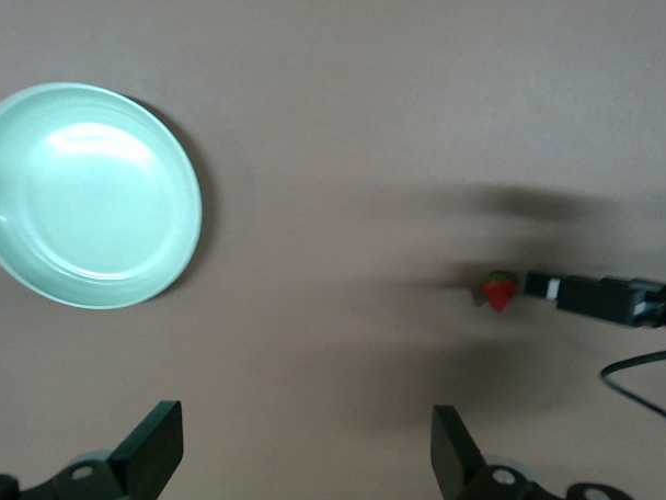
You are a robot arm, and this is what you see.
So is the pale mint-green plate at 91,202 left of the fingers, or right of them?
Left.
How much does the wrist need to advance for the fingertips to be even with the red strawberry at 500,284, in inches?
Around 10.1 in.
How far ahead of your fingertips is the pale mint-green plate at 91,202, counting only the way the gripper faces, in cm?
Around 23.8 cm.
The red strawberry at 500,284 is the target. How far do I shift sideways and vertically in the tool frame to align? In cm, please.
17.4 cm to the right and 2.3 cm up.
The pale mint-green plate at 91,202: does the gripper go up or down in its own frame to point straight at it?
Up.
